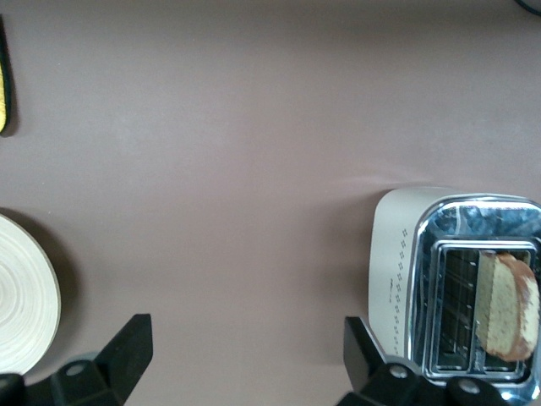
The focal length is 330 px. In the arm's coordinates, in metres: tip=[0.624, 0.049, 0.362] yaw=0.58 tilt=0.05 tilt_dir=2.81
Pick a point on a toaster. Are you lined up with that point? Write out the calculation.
Toaster: at (431, 233)
Where the gripper would land: (270, 223)
Gap right in the picture ~ 0.174 m
Gap up in the picture ~ 0.013 m (measured parallel to the ground, though from here the point appears below the landing spot)
Picture right, in the arm's axes = (cos(yaw), sin(yaw)) = (cos(0.58), sin(0.58)) = (0.836, 0.548)
Picture up, in the arm's axes = (-sin(yaw), cos(yaw)) = (-0.548, 0.836)
Move = gap right * picture right + gap up * picture up = 0.174 * (0.836, 0.548) + 0.013 * (-0.548, 0.836) = (0.138, 0.106) m
New position = tip + move = (0.624, 0.049) + (0.138, 0.106) = (0.762, 0.155) m
Length of the move = sqrt(0.138**2 + 0.106**2) = 0.174 m
Lined up (within 0.02 m)? 0.174 >= 0.02, so no
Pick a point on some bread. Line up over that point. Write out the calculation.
Bread: at (508, 291)
Where the gripper would land: (270, 223)
Gap right in the picture ~ 0.242 m
Gap up in the picture ~ -0.044 m
Picture right, in the arm's axes = (cos(yaw), sin(yaw)) = (cos(0.58), sin(0.58)) = (0.836, 0.548)
Picture up, in the arm's axes = (-sin(yaw), cos(yaw)) = (-0.548, 0.836)
Move = gap right * picture right + gap up * picture up = 0.242 * (0.836, 0.548) + (-0.044) * (-0.548, 0.836) = (0.226, 0.096) m
New position = tip + move = (0.624, 0.049) + (0.226, 0.096) = (0.850, 0.145) m
Length of the move = sqrt(0.226**2 + 0.096**2) = 0.246 m
Lined up before the move (within 0.02 m)? 0.246 >= 0.02, so no
